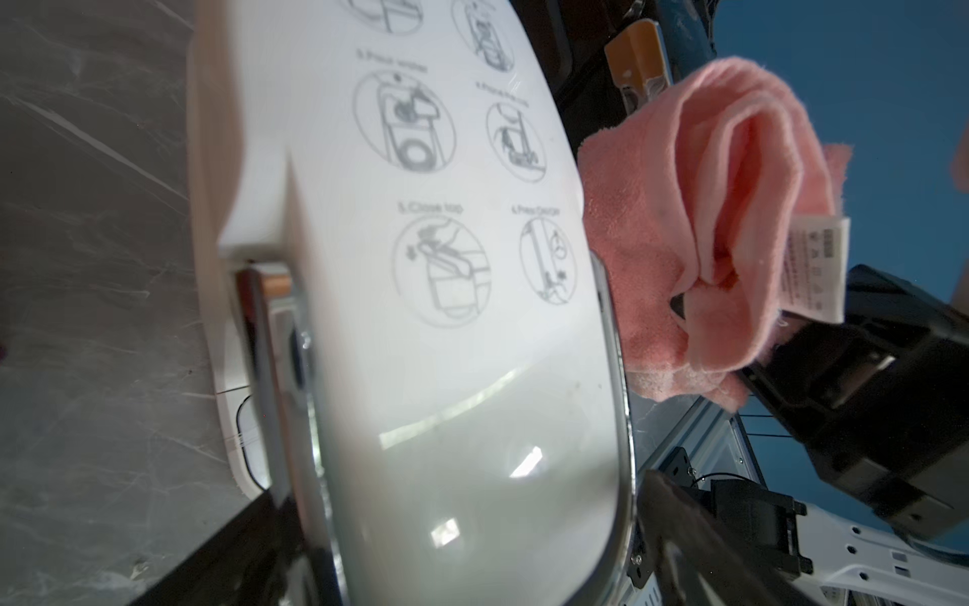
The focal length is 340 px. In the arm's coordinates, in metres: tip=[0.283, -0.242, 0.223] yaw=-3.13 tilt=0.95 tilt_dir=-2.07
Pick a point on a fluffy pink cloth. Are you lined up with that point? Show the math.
Fluffy pink cloth: at (698, 180)
Going straight down, the gripper lands at: (318, 445)
Error right in the picture ≈ 0.077 m
Error up in the picture ≈ 0.100 m
Picture right, in the arm's axes = (cos(yaw), sin(yaw)) = (cos(-3.13), sin(-3.13)) = (-1.000, -0.012)
Picture up, in the arm's axes = (-sin(yaw), cos(yaw)) = (0.012, -1.000)
Move = error right × picture right + error up × picture up = 0.077 × (-1.000, -0.012) + 0.100 × (0.012, -1.000) = (-0.076, -0.101) m
New position = tip + move = (0.283, -0.242) + (-0.076, -0.101) = (0.207, -0.343) m
Length of the move = √((-0.076)² + (-0.101)²) = 0.126 m
Lined up (within 0.02 m)? 0.126 ≥ 0.02, so no
